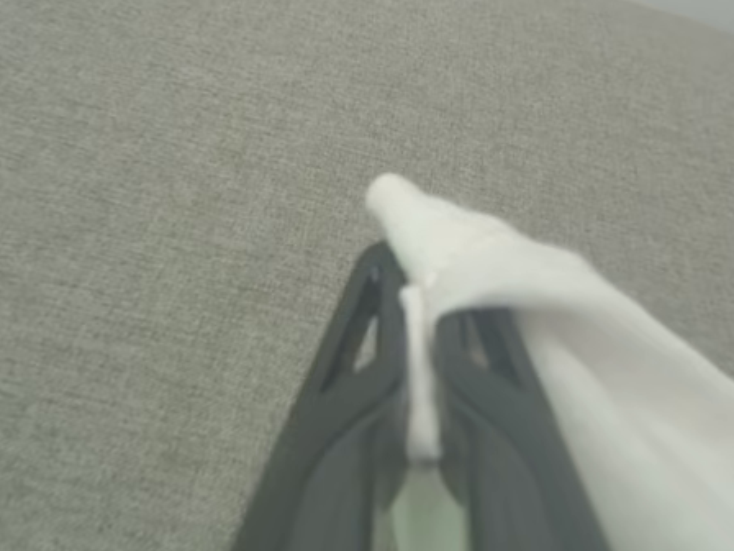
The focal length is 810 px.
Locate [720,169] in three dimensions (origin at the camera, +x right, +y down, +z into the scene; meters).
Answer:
(0.131, -0.039, 0.282)

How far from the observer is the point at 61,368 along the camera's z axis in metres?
0.184

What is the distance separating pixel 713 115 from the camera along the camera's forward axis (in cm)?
31.3

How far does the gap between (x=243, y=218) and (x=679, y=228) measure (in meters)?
0.139

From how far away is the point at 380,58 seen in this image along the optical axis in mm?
293

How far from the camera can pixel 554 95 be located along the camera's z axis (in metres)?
0.299

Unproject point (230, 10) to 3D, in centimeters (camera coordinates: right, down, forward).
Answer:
(-5.0, -9.8, 29.6)

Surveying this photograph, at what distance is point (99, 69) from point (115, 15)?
3.5 cm

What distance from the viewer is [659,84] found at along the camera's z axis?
1.063 feet

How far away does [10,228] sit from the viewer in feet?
0.679

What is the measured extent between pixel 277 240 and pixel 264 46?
96 mm

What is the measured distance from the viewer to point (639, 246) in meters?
0.244

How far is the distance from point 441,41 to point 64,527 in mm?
223

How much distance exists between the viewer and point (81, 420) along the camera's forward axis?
177mm

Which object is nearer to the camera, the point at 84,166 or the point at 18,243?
the point at 18,243

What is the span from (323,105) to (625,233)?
0.107 metres

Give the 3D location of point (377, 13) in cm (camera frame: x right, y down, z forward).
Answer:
(0.5, -10.6, 31.9)

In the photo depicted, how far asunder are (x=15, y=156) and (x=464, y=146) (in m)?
0.133

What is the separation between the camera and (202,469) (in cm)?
17.5
